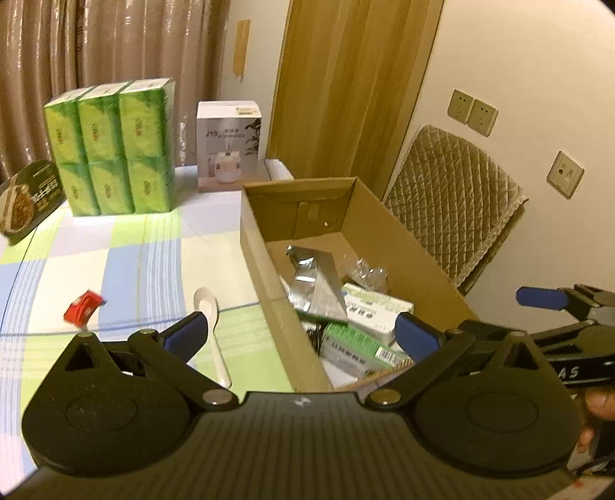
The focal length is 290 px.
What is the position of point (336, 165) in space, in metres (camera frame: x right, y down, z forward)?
(0.108, -0.258, 0.903)

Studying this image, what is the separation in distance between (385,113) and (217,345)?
831mm

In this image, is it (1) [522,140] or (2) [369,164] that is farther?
(2) [369,164]

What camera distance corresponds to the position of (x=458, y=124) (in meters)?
0.724

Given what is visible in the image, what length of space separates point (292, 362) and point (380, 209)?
0.279m

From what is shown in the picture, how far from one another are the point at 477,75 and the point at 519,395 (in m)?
0.896

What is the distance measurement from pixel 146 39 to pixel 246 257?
126.3cm

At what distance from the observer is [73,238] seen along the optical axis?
0.440 metres

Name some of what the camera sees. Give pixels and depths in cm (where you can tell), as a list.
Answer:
- small red packet [83, 308]: 32.7 cm
- white spoon [211, 327]
- white humidifier carton [229, 148]: 56.2 cm

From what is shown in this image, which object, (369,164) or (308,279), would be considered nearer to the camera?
(308,279)

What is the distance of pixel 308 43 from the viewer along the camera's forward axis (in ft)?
1.942

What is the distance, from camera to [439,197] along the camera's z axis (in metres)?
0.782

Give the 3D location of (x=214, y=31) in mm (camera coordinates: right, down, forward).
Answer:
(-429, -1038, 1065)

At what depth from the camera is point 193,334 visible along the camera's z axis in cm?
11.9

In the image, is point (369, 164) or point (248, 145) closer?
point (248, 145)

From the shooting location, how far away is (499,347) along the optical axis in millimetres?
74

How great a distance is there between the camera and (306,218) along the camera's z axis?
52.2cm

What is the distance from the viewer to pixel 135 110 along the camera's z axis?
1.267 feet
